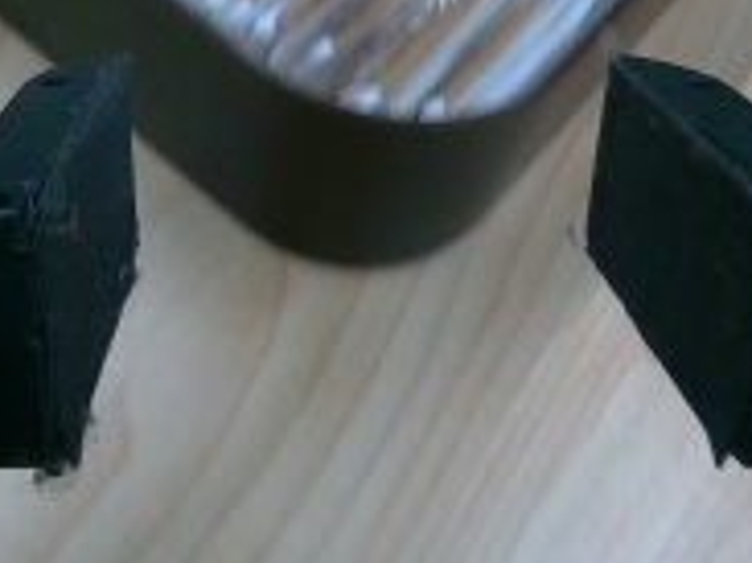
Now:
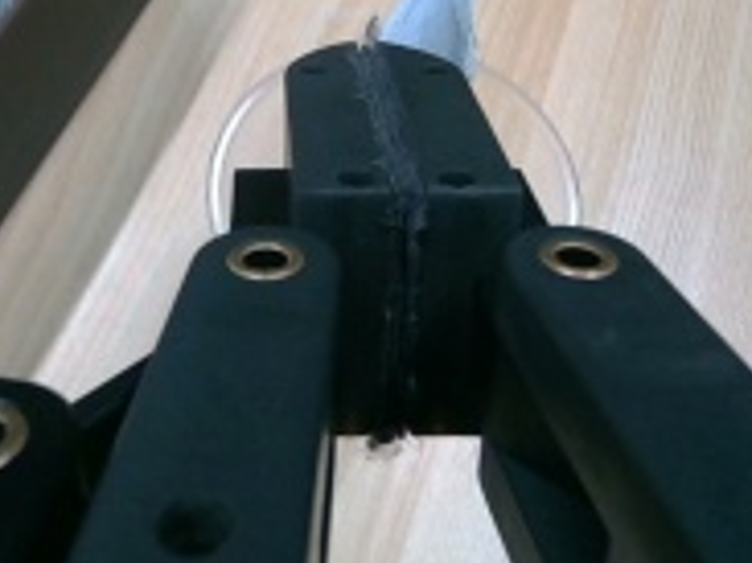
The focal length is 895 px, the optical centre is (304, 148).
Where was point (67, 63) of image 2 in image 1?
out of view
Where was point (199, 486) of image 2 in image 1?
on the gripper
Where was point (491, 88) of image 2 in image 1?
out of view
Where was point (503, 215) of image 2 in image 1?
on the gripper
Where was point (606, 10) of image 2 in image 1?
out of view
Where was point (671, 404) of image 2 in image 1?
on the gripper
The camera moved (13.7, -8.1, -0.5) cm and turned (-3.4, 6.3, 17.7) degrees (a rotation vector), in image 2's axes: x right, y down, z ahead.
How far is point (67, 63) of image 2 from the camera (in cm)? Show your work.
Match in image 1: out of view, so can't triangulate
Depth by eye ≈ 27.0 cm
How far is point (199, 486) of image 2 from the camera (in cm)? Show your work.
Match in image 1: it moves with the camera, so can't triangulate
Depth by eye ≈ 5.5 cm
